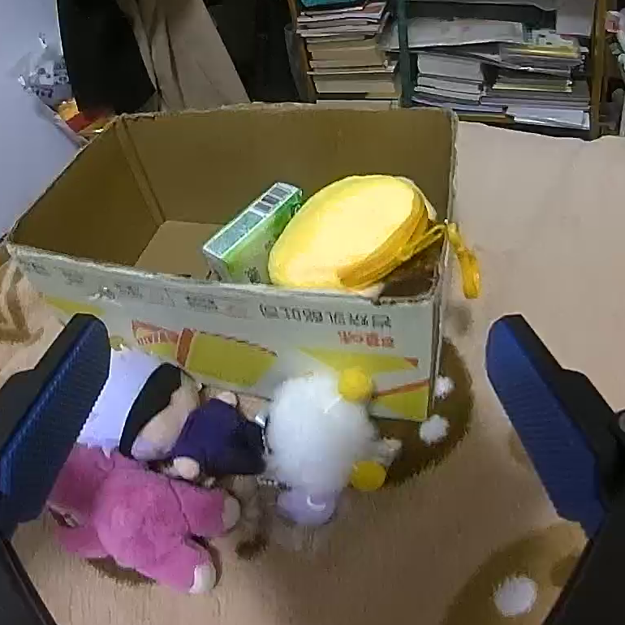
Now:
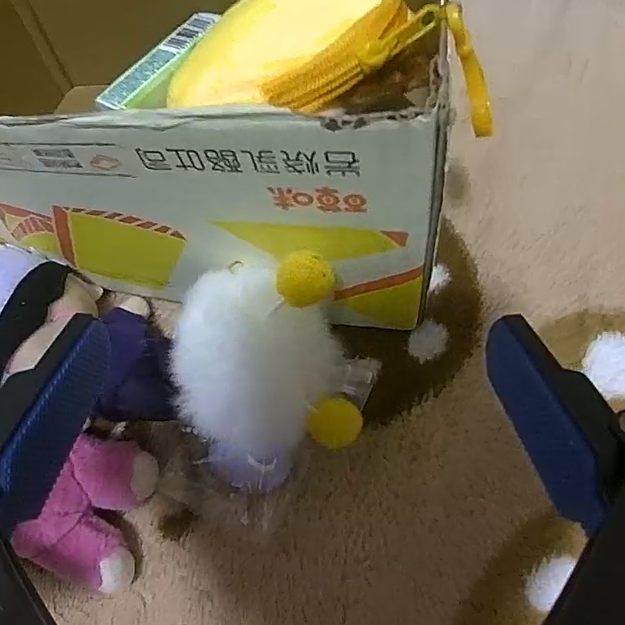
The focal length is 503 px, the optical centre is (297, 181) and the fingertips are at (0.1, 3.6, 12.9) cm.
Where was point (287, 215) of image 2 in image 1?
[347, 346]
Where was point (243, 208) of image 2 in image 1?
[320, 341]
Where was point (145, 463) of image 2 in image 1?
[231, 505]
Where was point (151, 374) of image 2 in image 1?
[241, 444]
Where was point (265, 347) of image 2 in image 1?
[326, 428]
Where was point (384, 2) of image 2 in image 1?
[413, 212]
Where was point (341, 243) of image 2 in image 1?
[378, 364]
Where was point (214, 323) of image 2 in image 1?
[295, 411]
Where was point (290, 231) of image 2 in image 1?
[347, 356]
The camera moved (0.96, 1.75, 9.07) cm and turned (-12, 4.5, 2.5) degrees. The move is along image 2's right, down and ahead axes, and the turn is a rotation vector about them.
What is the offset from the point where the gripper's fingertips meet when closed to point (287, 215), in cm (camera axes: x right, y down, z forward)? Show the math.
In image 1: (347, 346)
Lens distortion: too large to triangulate
Estimated depth ≈ 13.4 cm
Right of the camera = (x − centre x) × depth ÷ focal length = (287 − 297) × 13.4 ÷ 503 = -0.3 cm
Down from the camera = (y − centre y) × depth ÷ focal length = (215 − 181) × 13.4 ÷ 503 = 0.9 cm
From the fingertips = (right, down, depth) − fingertips = (-0.3, 0.9, 13.4) − (0.1, 3.6, 12.9) = (-0.4, -2.7, 0.5) cm
Would the fingertips close on that exact spot? no
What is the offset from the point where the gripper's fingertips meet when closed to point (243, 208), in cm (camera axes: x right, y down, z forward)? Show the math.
In image 1: (320, 341)
Lens distortion: small
With the camera's turn undone = (320, 341) rotated by (12, -4.5, -2.5) degrees = (285, 230)
Parallax in x = 285 − 243 = 42 px
Pixels from centre = 285 − 297 = -12 px
Depth = (focal length × move right − pixels from centre × move ahead) ÷ parallax = (503 × 0.96 − (-12) × 9.07) ÷ 42 = (482.88 − (-108.84)) ÷ 42 = 591.72 ÷ 42 = 14.1 cm
Right of the camera = (x − centre x) × depth ÷ focal length = (243 − 297) × 14.1 ÷ 503 = -1.5 cm
Down from the camera = (y − centre y) × depth ÷ focal length = (208 − 181) × 14.1 ÷ 503 = 0.8 cm
From the fingertips = (right, down, depth) − fingertips = (-1.5, 0.8, 14.1) − (0.1, 3.6, 12.9) = (-1.6, -2.8, 1.2) cm
Would the fingertips close on that exact spot? no
